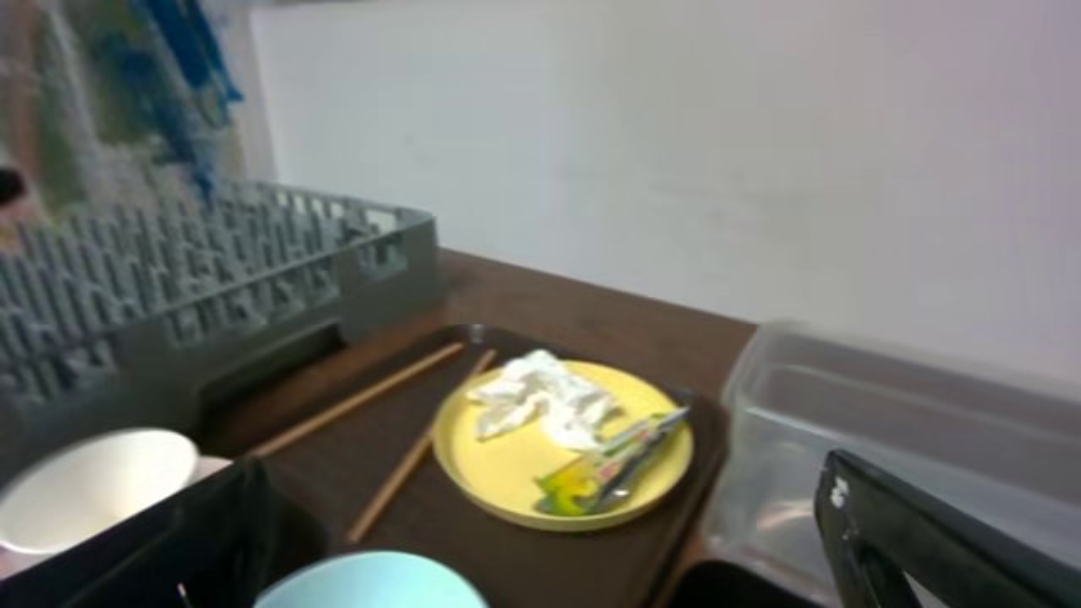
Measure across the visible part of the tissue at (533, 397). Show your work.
True size ≈ 11.7 cm
Endpoints: (472, 391), (616, 406)
Size in the image = √((616 − 472)² + (406 − 391)²) = 145 px
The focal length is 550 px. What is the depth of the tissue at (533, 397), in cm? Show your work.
Depth = focal length × true size / size in the image = 550 × 11.7 / 145 = 44.4 cm
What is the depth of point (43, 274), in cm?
65.3
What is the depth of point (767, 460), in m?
0.301
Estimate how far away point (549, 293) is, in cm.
68.9
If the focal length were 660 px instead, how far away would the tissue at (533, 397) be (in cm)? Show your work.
Depth = focal length × true size / size in the image = 660 × 11.7 / 145 = 53.3 cm
